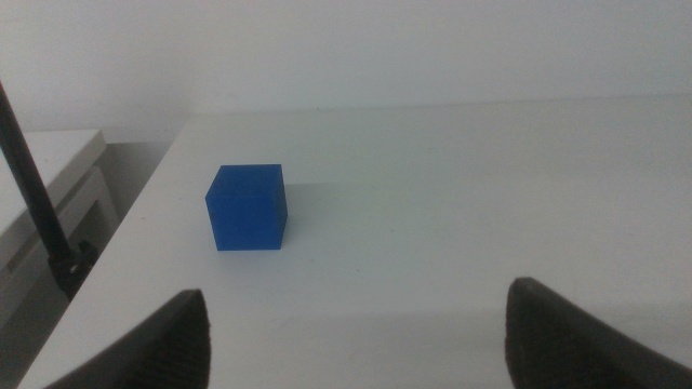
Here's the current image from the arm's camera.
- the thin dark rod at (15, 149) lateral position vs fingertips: 27 centimeters left
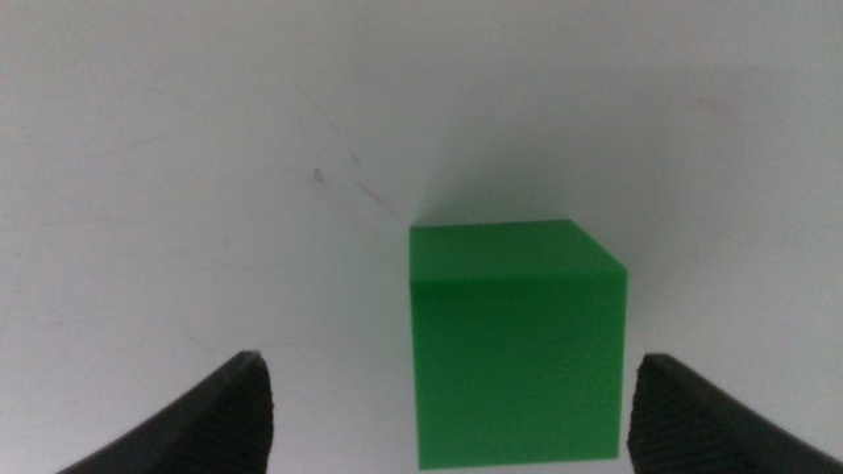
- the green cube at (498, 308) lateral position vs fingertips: 1 centimeter right
